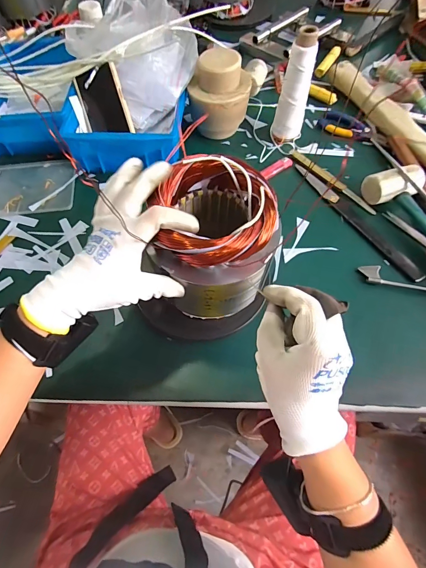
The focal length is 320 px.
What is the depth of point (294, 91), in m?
0.516
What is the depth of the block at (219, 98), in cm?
57.7
